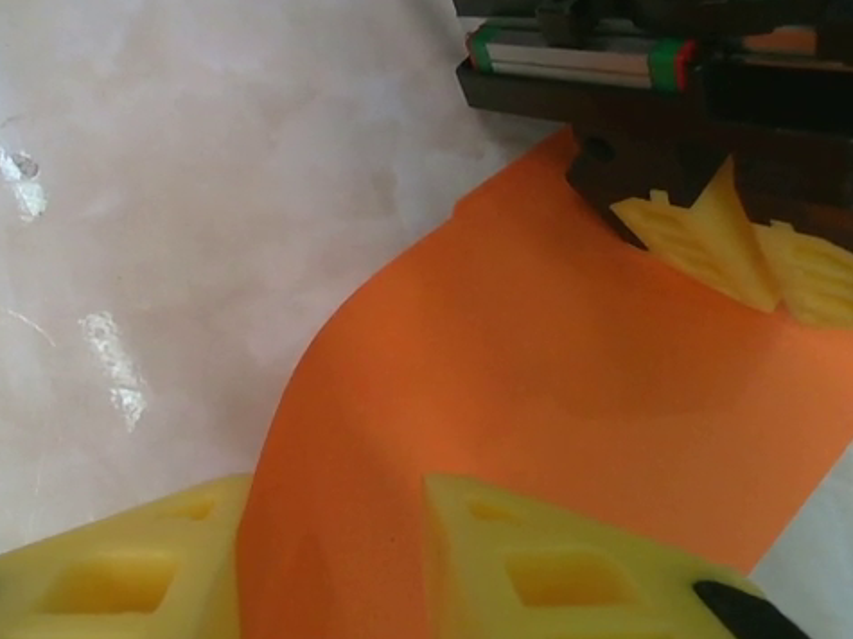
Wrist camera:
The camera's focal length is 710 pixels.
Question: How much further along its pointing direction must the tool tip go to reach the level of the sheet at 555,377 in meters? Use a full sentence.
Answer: In the gripper's forward direction, the gap from the tips to the sheet at 555,377 measures 0.052 metres.

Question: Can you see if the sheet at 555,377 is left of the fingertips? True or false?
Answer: false

